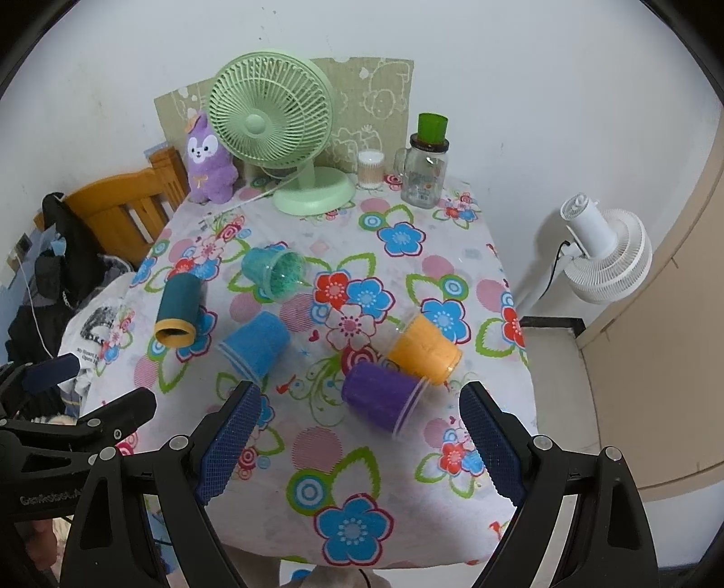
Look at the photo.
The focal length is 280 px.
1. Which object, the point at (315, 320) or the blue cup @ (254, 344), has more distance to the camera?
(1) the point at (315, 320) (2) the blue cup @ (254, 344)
1
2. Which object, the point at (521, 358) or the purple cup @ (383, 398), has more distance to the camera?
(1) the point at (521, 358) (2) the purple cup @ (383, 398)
1
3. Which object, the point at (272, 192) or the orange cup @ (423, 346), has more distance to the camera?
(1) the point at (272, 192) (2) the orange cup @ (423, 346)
1
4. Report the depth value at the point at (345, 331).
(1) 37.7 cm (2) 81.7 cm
1
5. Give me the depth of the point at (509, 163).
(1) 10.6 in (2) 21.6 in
2
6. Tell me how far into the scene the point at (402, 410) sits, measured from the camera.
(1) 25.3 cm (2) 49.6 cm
1
